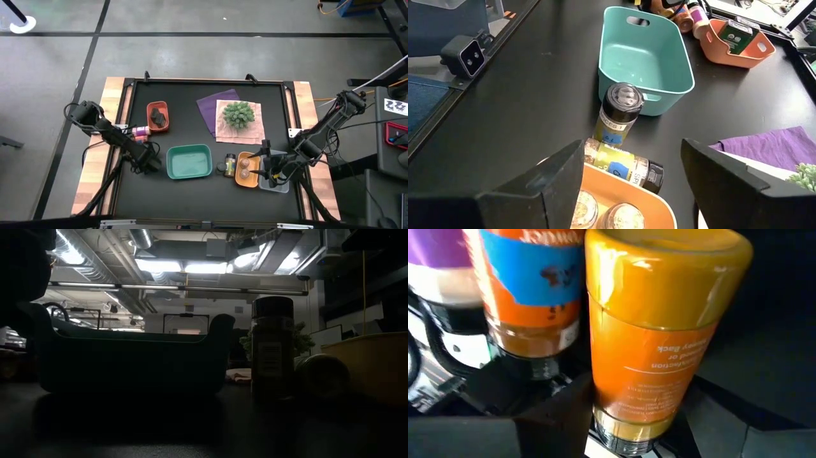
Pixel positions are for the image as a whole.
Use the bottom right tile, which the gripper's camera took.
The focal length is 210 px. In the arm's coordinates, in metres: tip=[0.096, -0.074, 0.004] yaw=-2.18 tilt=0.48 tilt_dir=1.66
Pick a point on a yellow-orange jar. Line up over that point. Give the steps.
Yellow-orange jar: at (663, 330)
Going straight down, the gripper lands at: (633, 381)
Error right in the image: about 0.014 m
Error up in the image: about 0.050 m
Image right, in the arm's axes = (cos(yaw), sin(yaw)) = (cos(-2.18), sin(-2.18)) = (-0.572, -0.820)
Image up, in the arm's axes = (-sin(yaw), cos(yaw)) = (0.820, -0.572)
Move = error right * image right + error up * image up = 0.014 * (-0.572, -0.820) + 0.050 * (0.820, -0.572) = (0.033, -0.040) m
New position = tip + move = (0.096, -0.074) + (0.033, -0.040) = (0.129, -0.114) m
Length of the move = sqrt(0.033^2 + (-0.040)^2) = 0.052 m
Already lined up (within 0.02 m)? 0.052 >= 0.02, so no
